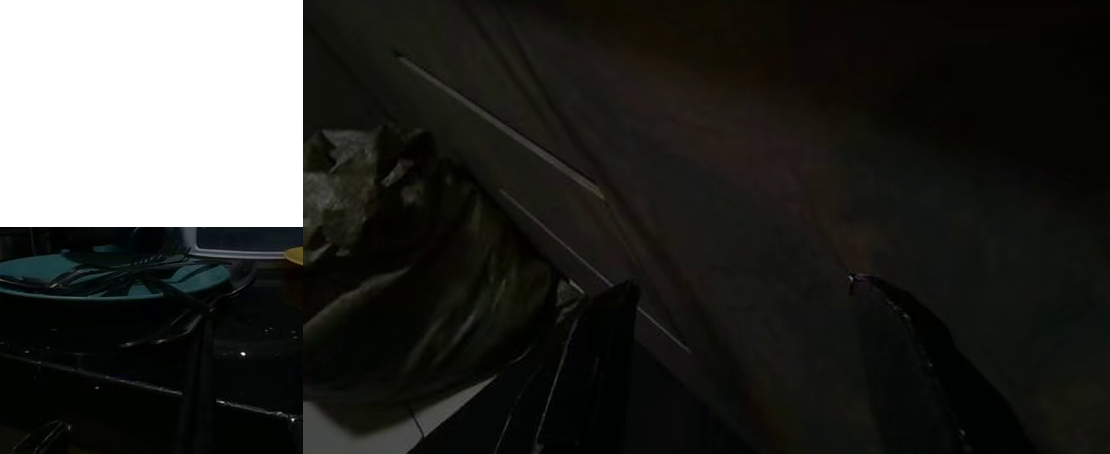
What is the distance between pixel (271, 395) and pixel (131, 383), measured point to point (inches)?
2.7 in or so.
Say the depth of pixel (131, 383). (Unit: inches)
It's roughly 7.7 in from the lens.
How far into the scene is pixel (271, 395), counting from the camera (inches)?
Estimated at 6.9 in.
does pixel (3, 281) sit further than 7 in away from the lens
yes
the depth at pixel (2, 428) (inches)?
It's 10.3 in away.
